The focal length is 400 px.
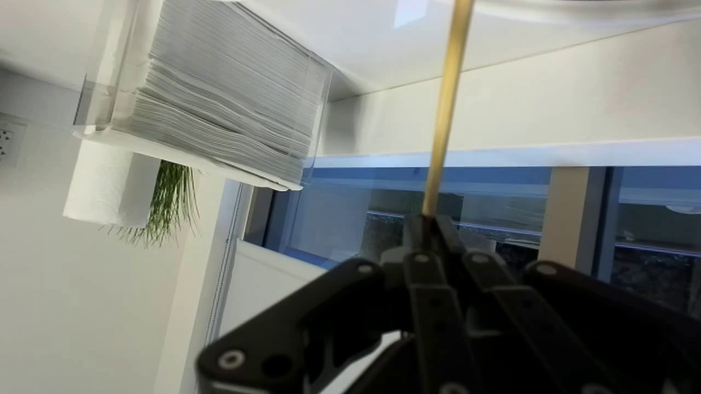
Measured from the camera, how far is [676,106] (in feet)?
1.097

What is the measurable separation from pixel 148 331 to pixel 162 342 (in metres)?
0.059

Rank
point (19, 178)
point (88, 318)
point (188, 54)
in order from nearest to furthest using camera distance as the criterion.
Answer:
point (188, 54) < point (19, 178) < point (88, 318)

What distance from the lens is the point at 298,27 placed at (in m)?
0.481

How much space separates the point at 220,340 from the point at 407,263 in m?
0.059

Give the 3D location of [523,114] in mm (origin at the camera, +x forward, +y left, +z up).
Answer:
(444, -187, 93)

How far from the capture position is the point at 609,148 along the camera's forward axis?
388mm

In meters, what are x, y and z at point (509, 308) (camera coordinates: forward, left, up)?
(0.095, -0.037, -0.026)

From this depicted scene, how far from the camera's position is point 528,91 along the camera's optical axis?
443 millimetres

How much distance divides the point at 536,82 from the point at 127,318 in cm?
126.2

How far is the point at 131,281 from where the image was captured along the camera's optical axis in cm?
120.3

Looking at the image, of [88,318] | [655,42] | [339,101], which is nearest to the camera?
[655,42]

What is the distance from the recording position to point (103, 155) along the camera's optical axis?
1.799ft

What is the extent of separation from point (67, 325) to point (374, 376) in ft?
4.403

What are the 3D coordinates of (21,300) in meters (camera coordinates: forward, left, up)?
(1.051, 0.866, -0.266)

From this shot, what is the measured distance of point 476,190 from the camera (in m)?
0.782

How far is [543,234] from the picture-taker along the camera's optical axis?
0.511m

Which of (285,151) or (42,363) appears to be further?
(42,363)

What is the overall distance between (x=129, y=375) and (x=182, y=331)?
8.78 inches

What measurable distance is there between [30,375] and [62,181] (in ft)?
1.722

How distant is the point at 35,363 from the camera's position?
1.079 meters

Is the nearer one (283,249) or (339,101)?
(339,101)

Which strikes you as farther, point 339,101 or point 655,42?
point 339,101
